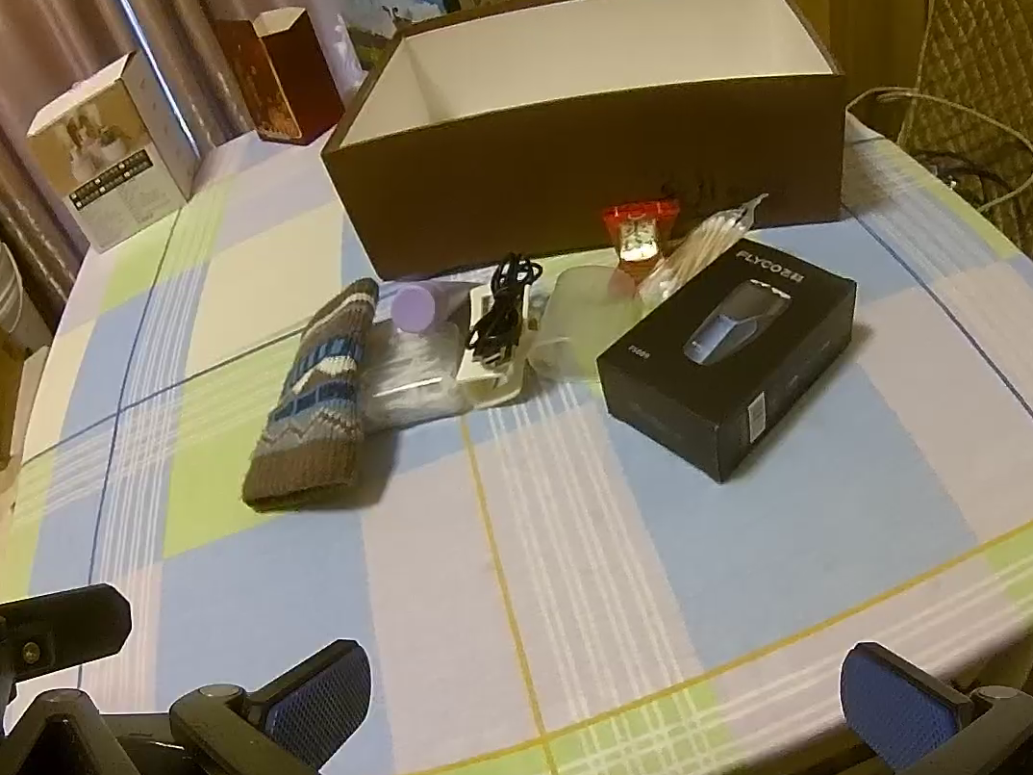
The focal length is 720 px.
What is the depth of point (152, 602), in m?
0.38
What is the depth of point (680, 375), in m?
0.34
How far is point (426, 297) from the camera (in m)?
0.39
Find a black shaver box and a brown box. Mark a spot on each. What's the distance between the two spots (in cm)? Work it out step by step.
Black shaver box: at (712, 368), depth ≈ 34.4 cm
Brown box: at (498, 128), depth ≈ 40.3 cm
Offset across the image ≈ 20.0 cm
Depth offset = 40.3 - 34.4 = 5.9 cm
Straight-line distance = √(offset across the image² + depth offset²) = √(20.0² + 5.9²) = 20.9 cm
